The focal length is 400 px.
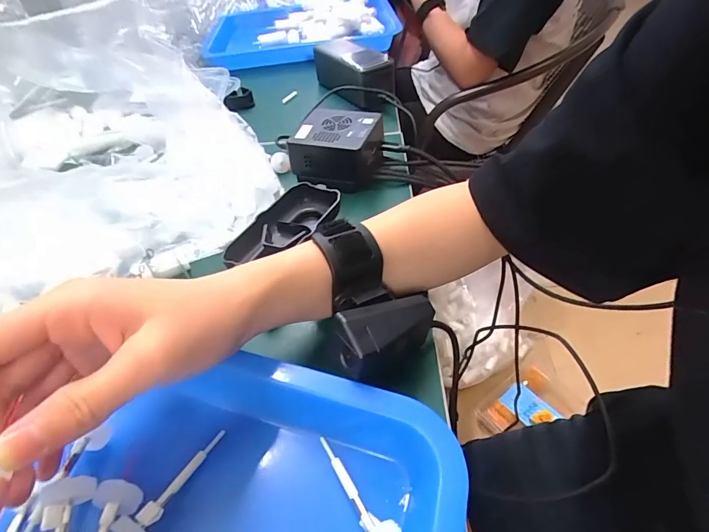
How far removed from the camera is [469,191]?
28.8cm

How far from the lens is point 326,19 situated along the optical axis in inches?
29.17

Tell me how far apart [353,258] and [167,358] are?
0.372 ft

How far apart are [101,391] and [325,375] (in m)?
0.105

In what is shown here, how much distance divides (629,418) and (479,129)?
776 millimetres

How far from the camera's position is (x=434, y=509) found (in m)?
0.191

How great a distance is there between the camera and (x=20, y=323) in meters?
0.155

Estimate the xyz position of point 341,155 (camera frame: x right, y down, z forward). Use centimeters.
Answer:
(-1.2, -10.4, 37.6)

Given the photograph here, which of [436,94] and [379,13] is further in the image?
[436,94]

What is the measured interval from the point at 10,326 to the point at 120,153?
0.386 meters

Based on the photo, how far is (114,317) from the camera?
16.8 centimetres

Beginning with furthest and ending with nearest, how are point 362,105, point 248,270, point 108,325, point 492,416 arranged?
point 492,416
point 362,105
point 248,270
point 108,325

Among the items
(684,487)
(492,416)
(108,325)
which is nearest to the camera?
(108,325)

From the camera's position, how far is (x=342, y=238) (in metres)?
0.239

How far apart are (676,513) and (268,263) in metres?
0.367

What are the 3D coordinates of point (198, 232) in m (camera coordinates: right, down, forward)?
(-0.139, -0.030, 0.357)

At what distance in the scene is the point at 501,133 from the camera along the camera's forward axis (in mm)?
1006

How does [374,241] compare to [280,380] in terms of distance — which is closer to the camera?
[280,380]

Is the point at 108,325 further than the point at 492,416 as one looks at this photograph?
No

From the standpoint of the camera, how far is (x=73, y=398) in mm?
154

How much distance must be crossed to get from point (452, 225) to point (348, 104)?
0.304m

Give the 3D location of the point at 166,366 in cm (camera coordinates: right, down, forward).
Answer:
(-7.7, 4.1, 16.4)

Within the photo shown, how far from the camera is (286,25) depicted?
0.752 meters
